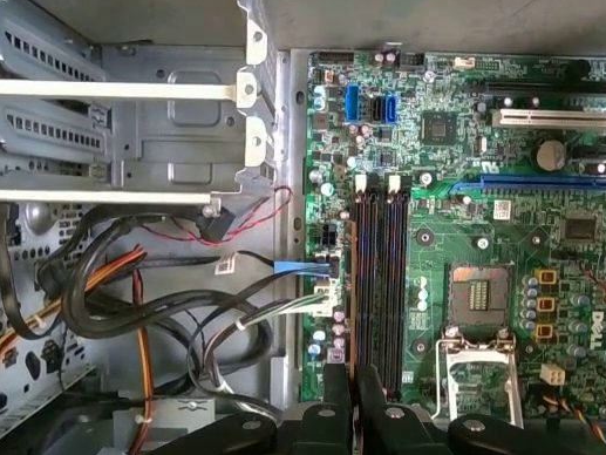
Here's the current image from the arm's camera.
How far does the camera sit from the spot at pixel (x=467, y=266) (cm)?
Answer:
30.5 centimetres
Given the spot at pixel (x=506, y=35) and the spot at pixel (x=470, y=401), return the one farther from the camera.
Answer:
the spot at pixel (x=470, y=401)
70 centimetres — is the spot at pixel (x=413, y=99) closer than that to the camera? Write 1 for yes and 0 for no.
Answer:
1
How far back from the lens is the spot at pixel (x=188, y=341) (cm)?
Answer:
29.2 centimetres
what depth is the spot at pixel (x=129, y=287) at
Measure in cm.
Answer:
32.4 centimetres
Is the spot at pixel (x=314, y=265) less than 57 centimetres from the camera? Write 1 for yes and 0 for no.
Answer:
1
